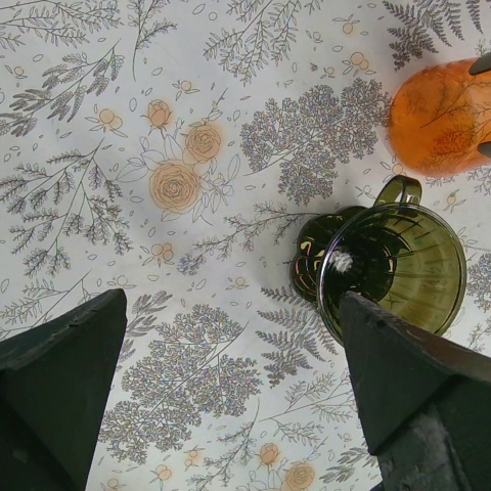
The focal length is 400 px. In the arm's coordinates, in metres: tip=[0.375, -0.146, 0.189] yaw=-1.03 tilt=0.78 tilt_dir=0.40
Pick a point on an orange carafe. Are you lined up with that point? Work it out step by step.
Orange carafe: at (442, 117)
Where the gripper would land, going straight down: (201, 253)
Offset right in the picture ≈ 0.164 m
Offset up in the picture ≈ 0.102 m
Picture right, in the arm's axes = (cos(yaw), sin(yaw)) = (cos(-1.03), sin(-1.03)) = (0.515, -0.857)
Picture up, in the arm's axes = (-sin(yaw), cos(yaw)) = (0.857, 0.515)
Move = offset right * picture right + offset up * picture up = 0.164 * (0.515, -0.857) + 0.102 * (0.857, 0.515) = (0.172, -0.088) m
Target = tip + move = (0.375, -0.146) + (0.172, -0.088) = (0.547, -0.234) m
Length of the move = sqrt(0.172^2 + (-0.088)^2) = 0.193 m
Lined up (within 0.02 m)? 0.193 >= 0.02, so no
